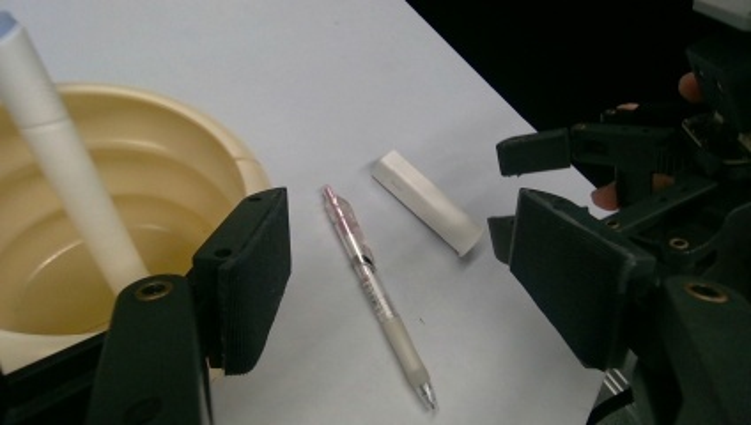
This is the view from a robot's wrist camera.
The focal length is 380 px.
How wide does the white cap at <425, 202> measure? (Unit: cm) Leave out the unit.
2.5
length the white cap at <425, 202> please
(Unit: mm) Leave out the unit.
88
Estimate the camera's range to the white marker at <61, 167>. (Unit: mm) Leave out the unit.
110
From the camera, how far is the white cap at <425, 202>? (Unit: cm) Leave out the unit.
26.7
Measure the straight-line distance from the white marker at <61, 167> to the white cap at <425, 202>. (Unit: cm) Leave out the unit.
20.2
